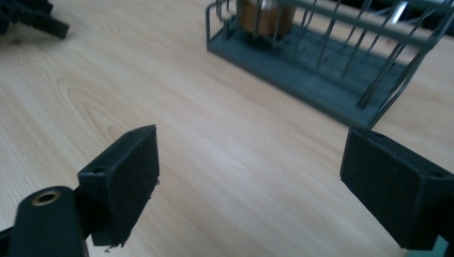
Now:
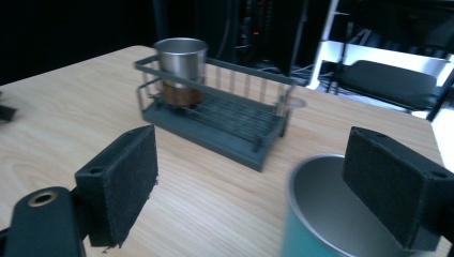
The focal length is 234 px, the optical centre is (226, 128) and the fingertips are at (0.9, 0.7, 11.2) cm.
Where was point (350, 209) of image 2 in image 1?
out of view
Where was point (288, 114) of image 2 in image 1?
[413, 63]
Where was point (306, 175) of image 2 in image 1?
out of view
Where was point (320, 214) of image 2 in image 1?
out of view
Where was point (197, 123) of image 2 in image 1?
[282, 61]
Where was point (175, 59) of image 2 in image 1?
out of view
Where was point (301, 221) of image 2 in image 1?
out of view
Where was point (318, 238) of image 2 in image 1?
out of view
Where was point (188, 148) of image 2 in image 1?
[267, 92]
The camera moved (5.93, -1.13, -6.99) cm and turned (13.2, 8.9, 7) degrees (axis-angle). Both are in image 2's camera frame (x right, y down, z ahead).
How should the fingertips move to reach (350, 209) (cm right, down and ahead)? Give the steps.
In image 1: out of view, so can't triangulate
Depth by eye ≈ 19.5 cm
Right of the camera ≈ 10.5 cm
Down from the camera ≈ 6.8 cm
From the fingertips = (right, down, depth) - fingertips = (10.5, 6.8, 19.5) - (0.9, 0.7, 11.2) = (9.6, 6.1, 8.3) cm
Would the fingertips close on that exact spot? no
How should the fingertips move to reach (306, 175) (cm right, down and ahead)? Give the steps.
In image 1: out of view, so can't triangulate
Depth by eye ≈ 18.3 cm
Right of the camera = (x - centre x) · depth / focal length = (306 - 226) · 18.3 / 234 = 6.3 cm
Down from the camera = (y - centre y) · depth / focal length = (175 - 128) · 18.3 / 234 = 3.7 cm
From the fingertips = (right, down, depth) - fingertips = (6.3, 3.7, 18.3) - (0.9, 0.7, 11.2) = (5.4, 3.0, 7.1) cm
Would the fingertips close on that exact spot? no
